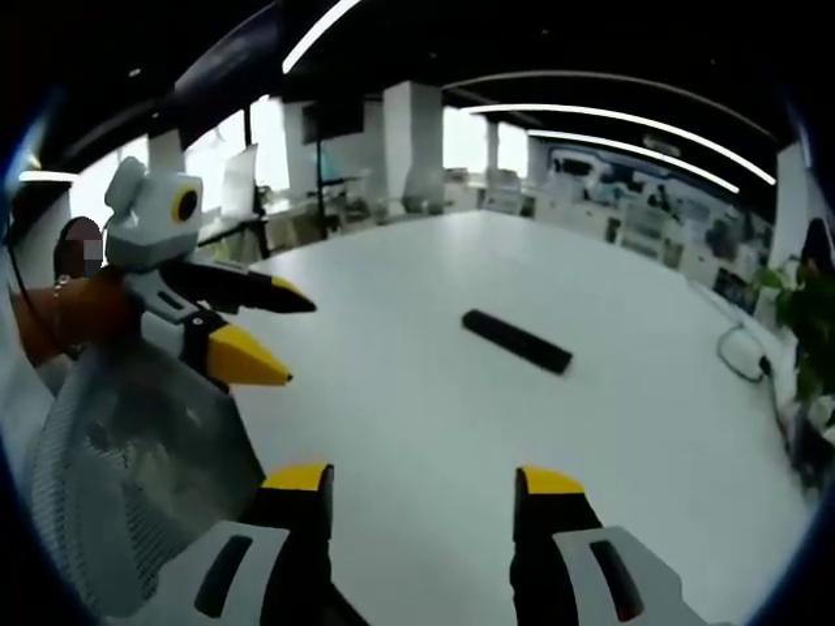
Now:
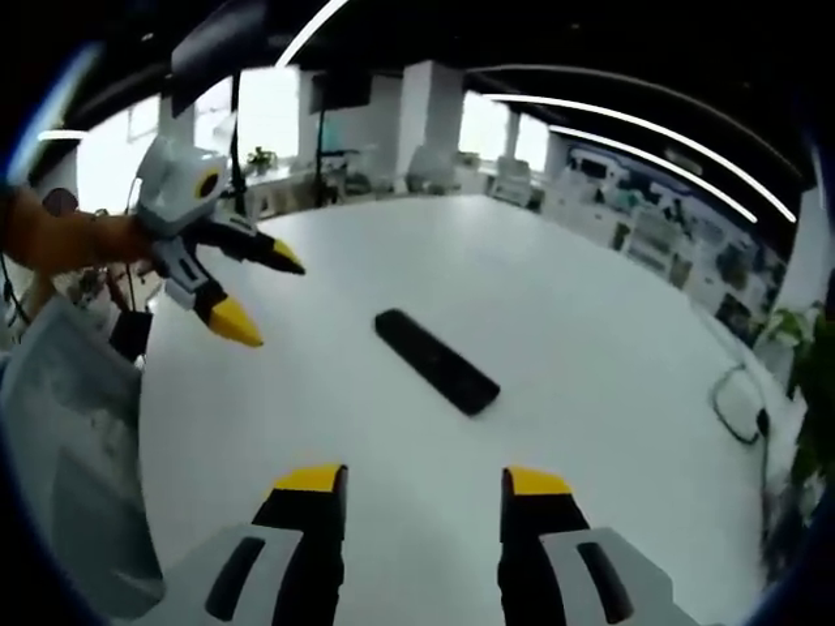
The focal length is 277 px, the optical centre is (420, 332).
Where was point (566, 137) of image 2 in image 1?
[546, 140]
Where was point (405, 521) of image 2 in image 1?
[547, 452]
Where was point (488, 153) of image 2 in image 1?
[474, 166]
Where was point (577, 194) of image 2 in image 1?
[566, 195]
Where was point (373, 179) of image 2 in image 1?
[371, 204]
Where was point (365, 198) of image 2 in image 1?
[367, 224]
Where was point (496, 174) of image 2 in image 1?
[485, 186]
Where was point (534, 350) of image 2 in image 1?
[581, 328]
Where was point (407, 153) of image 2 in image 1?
[399, 174]
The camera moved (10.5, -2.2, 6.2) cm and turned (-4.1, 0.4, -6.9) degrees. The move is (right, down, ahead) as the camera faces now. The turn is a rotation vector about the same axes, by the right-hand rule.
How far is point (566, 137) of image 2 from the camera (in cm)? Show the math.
Same point in image 1: (546, 140)
Lens distortion: too large to triangulate
Estimated depth ≈ 302.1 cm
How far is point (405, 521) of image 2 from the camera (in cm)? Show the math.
Same point in image 1: (547, 452)
Lens distortion: too large to triangulate
Estimated depth ≈ 15.0 cm
